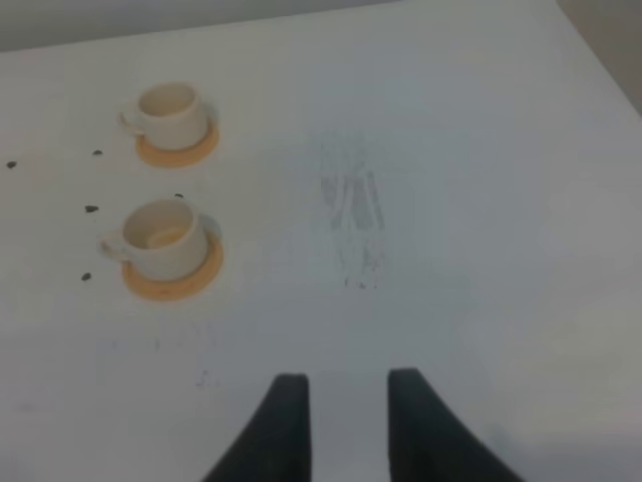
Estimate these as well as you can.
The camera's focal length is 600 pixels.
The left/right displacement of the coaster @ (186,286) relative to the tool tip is 0.10 metres left.
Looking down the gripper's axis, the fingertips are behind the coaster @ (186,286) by 0.28 metres.
